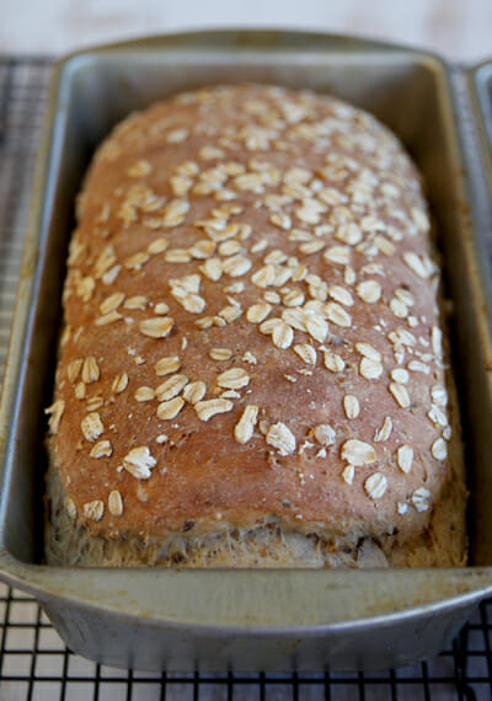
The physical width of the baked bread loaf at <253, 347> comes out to 11.9cm.
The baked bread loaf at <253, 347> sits 35.3cm from the camera.
